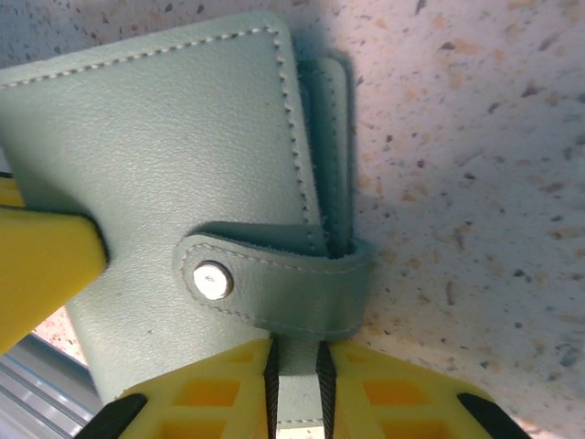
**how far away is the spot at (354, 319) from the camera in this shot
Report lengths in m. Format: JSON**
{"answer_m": 0.09}

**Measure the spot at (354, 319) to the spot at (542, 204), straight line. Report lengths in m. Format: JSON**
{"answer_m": 0.05}

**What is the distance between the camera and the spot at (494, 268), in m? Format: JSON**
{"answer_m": 0.08}

